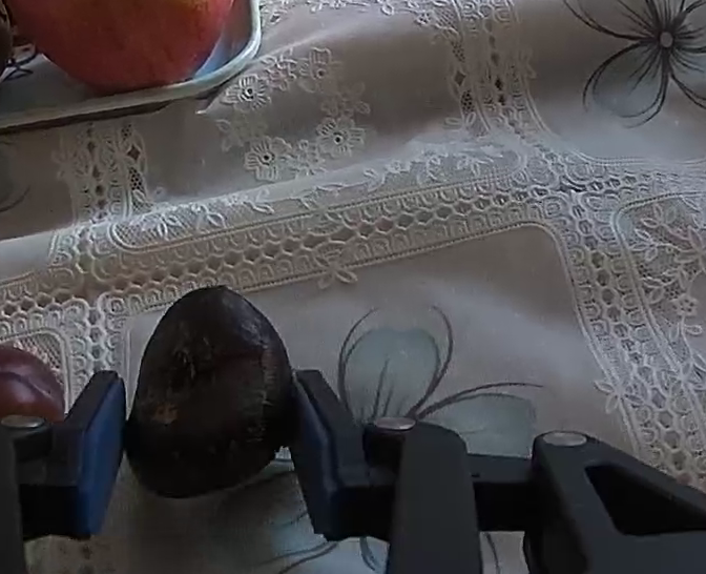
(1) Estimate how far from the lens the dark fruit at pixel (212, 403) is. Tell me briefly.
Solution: Somewhere near 0.128 m.
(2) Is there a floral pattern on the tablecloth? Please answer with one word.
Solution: Yes
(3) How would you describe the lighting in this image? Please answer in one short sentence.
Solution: The lighting is rather dim and uneven, with soft shadows across the scene.
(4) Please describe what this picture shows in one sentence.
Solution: A gripper with dark jaws is positioned around a dark, rounded object on a lace-patterned, floral tablecloth, with a reddish fruit on a tray in the upper left corner.
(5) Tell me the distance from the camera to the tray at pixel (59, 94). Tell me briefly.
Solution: Looks like 0.246 m.
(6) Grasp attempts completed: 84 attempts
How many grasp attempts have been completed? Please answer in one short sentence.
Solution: A total of 84 grasp attempts have been completed.
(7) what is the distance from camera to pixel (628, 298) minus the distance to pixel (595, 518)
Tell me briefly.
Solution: Looks like 0.120 m.
